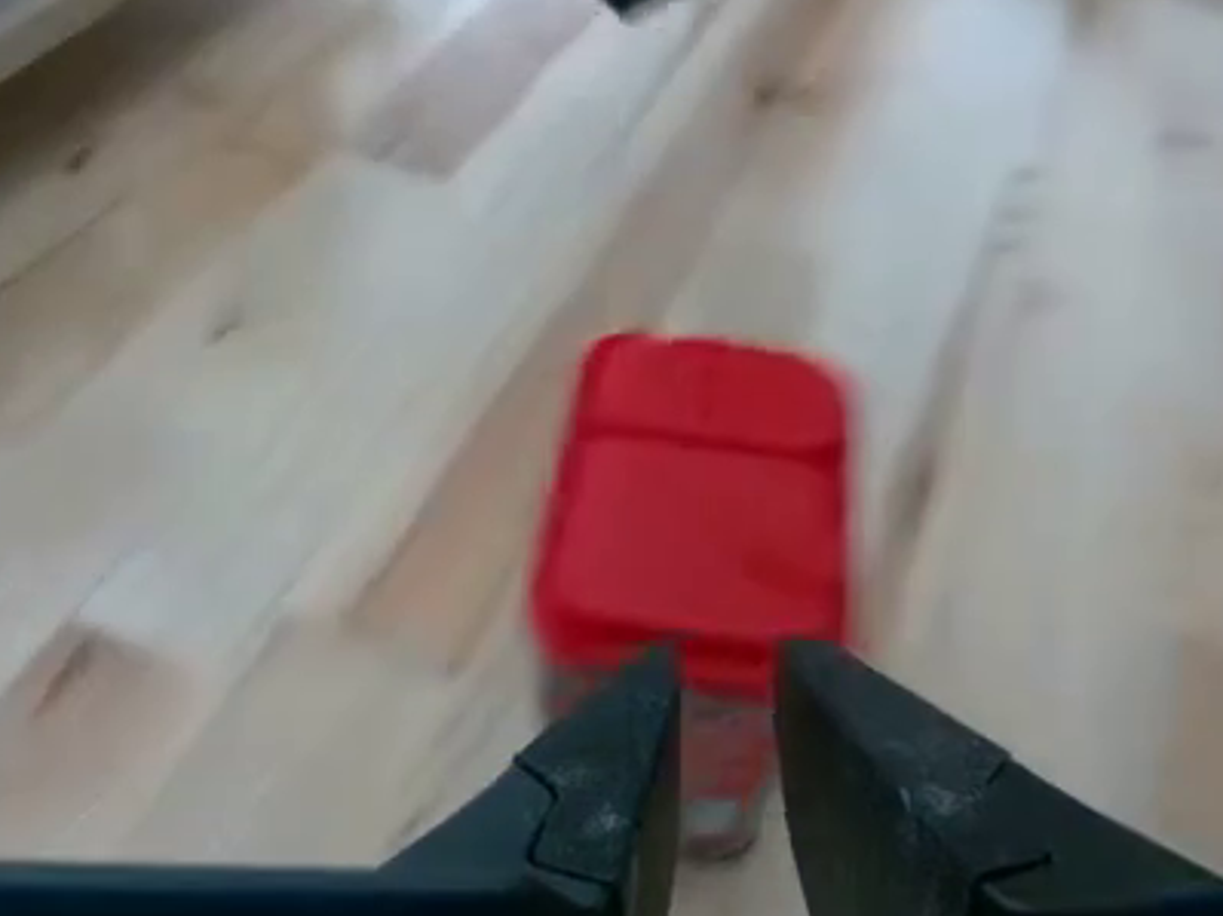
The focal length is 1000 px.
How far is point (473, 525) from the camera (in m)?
0.247
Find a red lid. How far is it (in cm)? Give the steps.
Position in the image: (691, 556)
Edge pixels: (554, 488), (843, 540)
Size in pixels = √((843 − 554)² + (540 − 488)²) = 294 px
Actual size ≈ 4.5 cm
Depth = focal length × actual size ÷ size in pixels = 1000 × 4.5 ÷ 294 = 15.3 cm
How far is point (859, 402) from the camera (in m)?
0.281
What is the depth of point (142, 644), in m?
0.221
